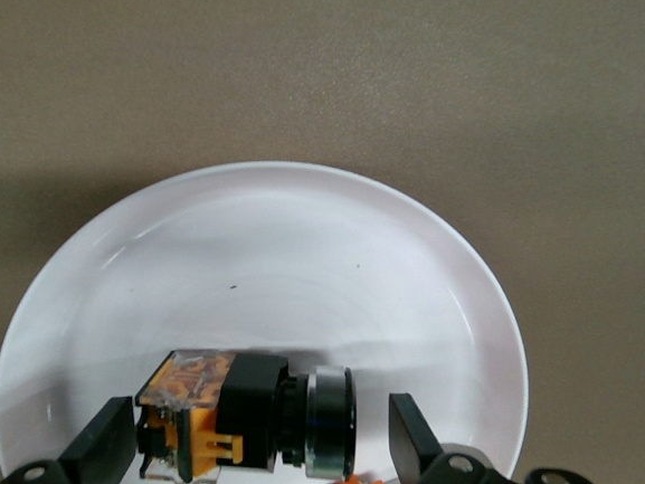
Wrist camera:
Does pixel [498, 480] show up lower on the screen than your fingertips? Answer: yes
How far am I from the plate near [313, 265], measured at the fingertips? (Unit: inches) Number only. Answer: 2.2
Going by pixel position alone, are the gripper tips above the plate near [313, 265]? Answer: no
